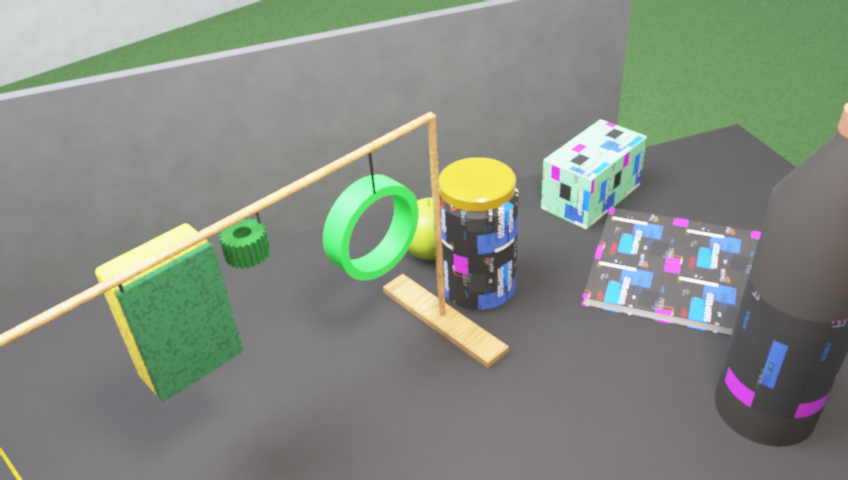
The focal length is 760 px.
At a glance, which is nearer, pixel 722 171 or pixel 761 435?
pixel 761 435

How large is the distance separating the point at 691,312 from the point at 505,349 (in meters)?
0.20

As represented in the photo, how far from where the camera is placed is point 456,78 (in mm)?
1269

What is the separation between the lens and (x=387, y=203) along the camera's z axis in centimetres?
137.5

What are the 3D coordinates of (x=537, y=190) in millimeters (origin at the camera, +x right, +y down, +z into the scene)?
(148, -64, 991)

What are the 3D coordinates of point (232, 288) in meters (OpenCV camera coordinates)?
(-0.220, 0.056, 0.876)

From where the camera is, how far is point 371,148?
2.032 ft

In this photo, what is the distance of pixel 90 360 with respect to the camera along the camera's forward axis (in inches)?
31.49

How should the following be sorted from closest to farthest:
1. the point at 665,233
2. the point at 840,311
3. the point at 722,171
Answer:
the point at 840,311 < the point at 665,233 < the point at 722,171

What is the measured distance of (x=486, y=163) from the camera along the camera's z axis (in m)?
0.78

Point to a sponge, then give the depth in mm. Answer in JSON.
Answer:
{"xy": [174, 313], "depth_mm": 556}

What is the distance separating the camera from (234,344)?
61.3 centimetres

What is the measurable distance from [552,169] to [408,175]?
0.48 metres

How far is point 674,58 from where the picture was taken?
9.263 feet

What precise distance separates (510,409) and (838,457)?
11.23 inches

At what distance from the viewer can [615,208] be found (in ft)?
3.06

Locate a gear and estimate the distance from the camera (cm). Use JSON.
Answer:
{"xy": [245, 244], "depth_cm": 55.6}

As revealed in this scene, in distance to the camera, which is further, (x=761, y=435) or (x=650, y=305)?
(x=650, y=305)

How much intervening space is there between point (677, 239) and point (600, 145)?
0.483 feet
